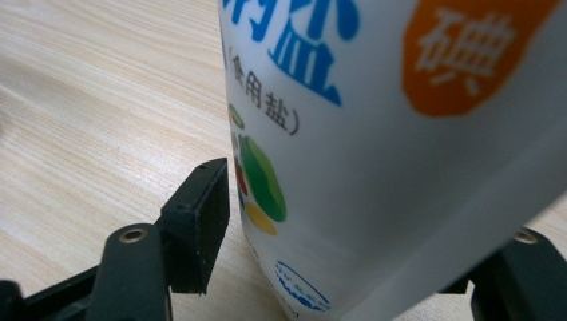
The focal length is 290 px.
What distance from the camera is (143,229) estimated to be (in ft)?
0.22

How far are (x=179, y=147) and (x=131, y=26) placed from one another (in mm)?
135

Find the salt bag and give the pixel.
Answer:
[401, 134]

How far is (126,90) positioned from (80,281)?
14.4 cm

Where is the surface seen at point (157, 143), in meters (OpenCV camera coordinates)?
(-0.067, -0.009, 0.155)

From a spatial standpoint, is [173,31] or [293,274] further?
[173,31]

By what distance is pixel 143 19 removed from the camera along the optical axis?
0.767 feet

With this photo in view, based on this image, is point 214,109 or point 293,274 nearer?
point 293,274

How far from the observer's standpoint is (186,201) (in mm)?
73

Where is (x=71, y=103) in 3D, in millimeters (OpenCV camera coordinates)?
(-121, -32, 165)

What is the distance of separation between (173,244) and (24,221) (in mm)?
97

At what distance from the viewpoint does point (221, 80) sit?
0.19 meters

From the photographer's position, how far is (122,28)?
22.1 centimetres

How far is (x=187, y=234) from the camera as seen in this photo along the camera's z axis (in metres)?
0.07

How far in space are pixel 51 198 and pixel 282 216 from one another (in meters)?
0.12

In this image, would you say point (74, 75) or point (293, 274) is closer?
point (293, 274)

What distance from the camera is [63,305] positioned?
0.06 metres

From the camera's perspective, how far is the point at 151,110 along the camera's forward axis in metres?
0.17
